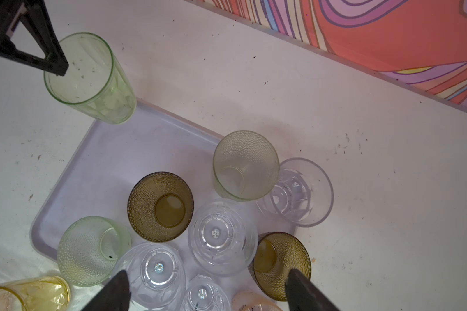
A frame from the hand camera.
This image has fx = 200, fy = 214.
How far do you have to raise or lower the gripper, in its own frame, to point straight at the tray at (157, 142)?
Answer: 27 mm down
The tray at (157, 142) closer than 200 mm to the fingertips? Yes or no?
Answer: No
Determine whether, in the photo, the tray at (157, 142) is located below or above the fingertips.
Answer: Above
